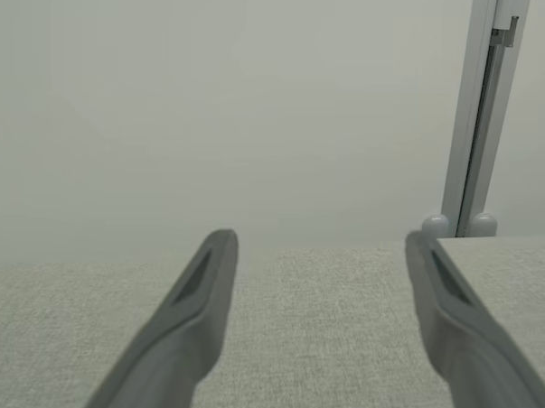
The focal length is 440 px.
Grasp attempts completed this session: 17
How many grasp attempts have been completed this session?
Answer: 17 grasp attempts
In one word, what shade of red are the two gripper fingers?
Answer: Grey
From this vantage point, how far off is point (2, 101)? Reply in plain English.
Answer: I'd estimate 0.549 meters.
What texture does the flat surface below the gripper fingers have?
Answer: Fine, speckled and fabric-like
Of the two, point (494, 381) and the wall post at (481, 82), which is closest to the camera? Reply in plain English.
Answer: Point (494, 381) is nearer the lens.
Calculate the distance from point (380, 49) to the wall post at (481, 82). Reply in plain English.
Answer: Roughly 0.138 meters in a straight line.
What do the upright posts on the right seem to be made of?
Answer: Metal
